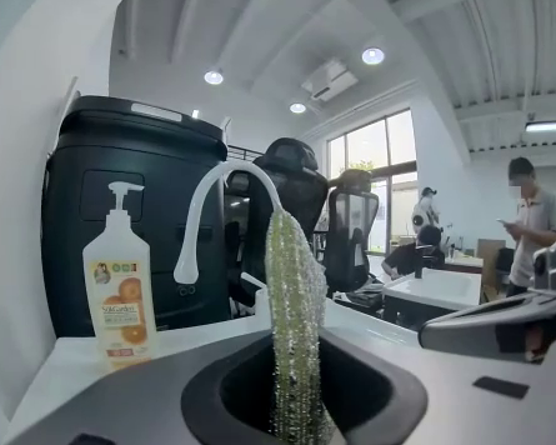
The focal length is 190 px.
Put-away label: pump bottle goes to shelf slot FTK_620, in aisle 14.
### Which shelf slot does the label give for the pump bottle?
The label gives shelf slot FTK_620.

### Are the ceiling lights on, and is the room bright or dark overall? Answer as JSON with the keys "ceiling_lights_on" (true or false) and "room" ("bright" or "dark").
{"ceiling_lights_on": true, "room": "bright"}

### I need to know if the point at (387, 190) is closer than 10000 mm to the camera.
yes

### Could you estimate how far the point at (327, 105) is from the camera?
The depth is 5581 mm.

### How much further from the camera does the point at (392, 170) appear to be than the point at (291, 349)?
by 4614 mm

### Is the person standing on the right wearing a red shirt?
No, the person's shirt is a pale colour.

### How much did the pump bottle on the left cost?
Can't tell from the photo.

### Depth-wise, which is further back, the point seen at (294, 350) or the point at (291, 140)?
The point at (291, 140) lies farther out.

